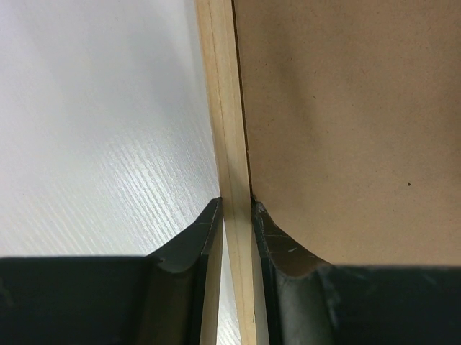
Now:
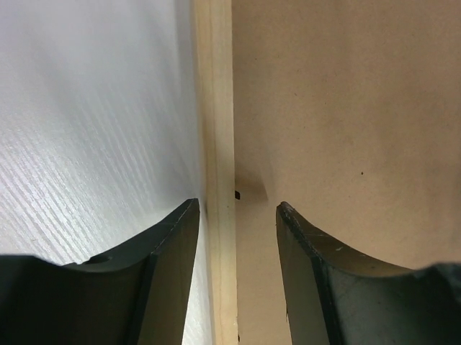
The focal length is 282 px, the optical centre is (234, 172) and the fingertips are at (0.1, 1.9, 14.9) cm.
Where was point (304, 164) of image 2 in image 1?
[332, 173]
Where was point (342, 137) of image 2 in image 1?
[377, 142]
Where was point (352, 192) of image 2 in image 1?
[397, 206]
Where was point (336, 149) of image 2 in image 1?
[371, 156]
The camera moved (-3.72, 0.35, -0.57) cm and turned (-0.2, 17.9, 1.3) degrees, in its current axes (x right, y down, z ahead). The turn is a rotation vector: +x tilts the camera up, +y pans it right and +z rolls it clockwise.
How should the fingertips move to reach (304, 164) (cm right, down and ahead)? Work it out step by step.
Match in image 1: (332, 173)
Lens distortion: small
Without the rotation = (332, 173) rotated by (0.2, -17.9, -1.3) degrees = (240, 171)
Shift in x = 240 - 304 = -64 px
Pixels from centre = 240 - 234 = 6 px
Depth = (focal length × move right - pixels from centre × move ahead) / shift = (282 × (-3.72) - 6 × (-0.57)) / (-64) = (-1049.04 - (-3.42)) / (-64) = -1045.62 / (-64) = 16.3 cm
Right of the camera = (x - centre x) × depth / focal length = (304 - 234) × 16.3 / 282 = 4.0 cm
Down from the camera = (y - centre y) × depth / focal length = (164 - 172) × 16.3 / 282 = -0.5 cm
Offset = (right, down, depth) - fingertips = (4.0, -0.5, 16.3) - (0.1, 1.9, 14.9) = (3.9, -2.4, 1.4) cm
Between the fingers? no
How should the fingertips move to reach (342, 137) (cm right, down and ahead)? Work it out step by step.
Match in image 1: (377, 142)
Lens distortion: small
Without the rotation = (377, 142) rotated by (0.2, -17.9, -1.3) degrees = (278, 142)
Shift in x = 278 - 342 = -64 px
Pixels from centre = 278 - 234 = 44 px
Depth = (focal length × move right - pixels from centre × move ahead) / shift = (282 × (-3.72) - 44 × (-0.57)) / (-64) = (-1049.04 - (-25.08)) / (-64) = -1023.96 / (-64) = 16.0 cm
Right of the camera = (x - centre x) × depth / focal length = (342 - 234) × 16.0 / 282 = 6.1 cm
Down from the camera = (y - centre y) × depth / focal length = (137 - 172) × 16.0 / 282 = -2.0 cm
Offset = (right, down, depth) - fingertips = (6.1, -2.0, 16.0) - (0.1, 1.9, 14.9) = (6.0, -3.9, 1.1) cm
Between the fingers? no
